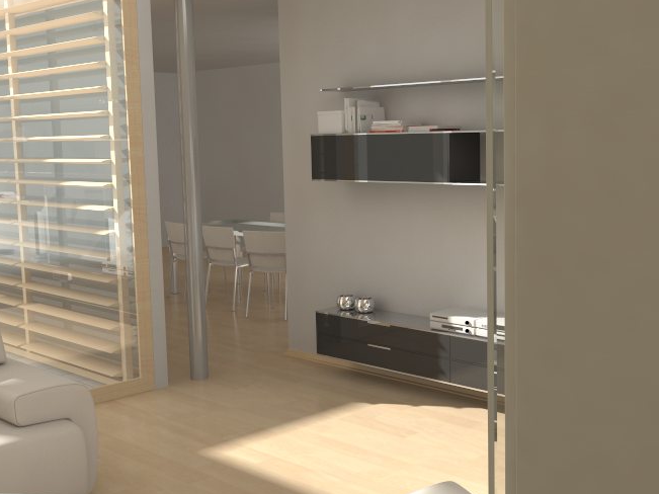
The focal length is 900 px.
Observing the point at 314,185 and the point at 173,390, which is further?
the point at 314,185

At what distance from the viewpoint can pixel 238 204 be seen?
530 inches

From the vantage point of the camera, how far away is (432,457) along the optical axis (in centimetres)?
458

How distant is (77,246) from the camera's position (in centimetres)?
562

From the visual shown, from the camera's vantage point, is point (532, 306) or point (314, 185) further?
point (314, 185)

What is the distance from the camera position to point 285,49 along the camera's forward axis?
659cm

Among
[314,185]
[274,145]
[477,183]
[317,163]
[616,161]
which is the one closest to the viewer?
[616,161]

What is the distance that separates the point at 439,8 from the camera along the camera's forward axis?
5503 millimetres

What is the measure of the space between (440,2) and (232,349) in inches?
125

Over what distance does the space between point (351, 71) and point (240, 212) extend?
7.50m

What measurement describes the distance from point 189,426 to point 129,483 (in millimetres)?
855

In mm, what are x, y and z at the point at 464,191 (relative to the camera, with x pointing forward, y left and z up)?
(5509, -834, 342)

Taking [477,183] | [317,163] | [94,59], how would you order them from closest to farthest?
[477,183], [94,59], [317,163]

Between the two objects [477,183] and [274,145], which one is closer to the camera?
[477,183]

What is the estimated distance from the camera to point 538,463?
1.26 ft

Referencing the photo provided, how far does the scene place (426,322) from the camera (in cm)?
567

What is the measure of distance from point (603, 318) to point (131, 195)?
5672 mm

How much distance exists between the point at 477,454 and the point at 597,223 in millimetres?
4423

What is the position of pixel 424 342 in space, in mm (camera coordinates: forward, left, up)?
(5473, -583, -586)

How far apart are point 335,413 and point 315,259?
4.97ft

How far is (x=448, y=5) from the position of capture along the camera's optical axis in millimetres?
5450

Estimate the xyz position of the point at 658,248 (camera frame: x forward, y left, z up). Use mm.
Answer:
(331, -124, -1)

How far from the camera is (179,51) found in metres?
5.99
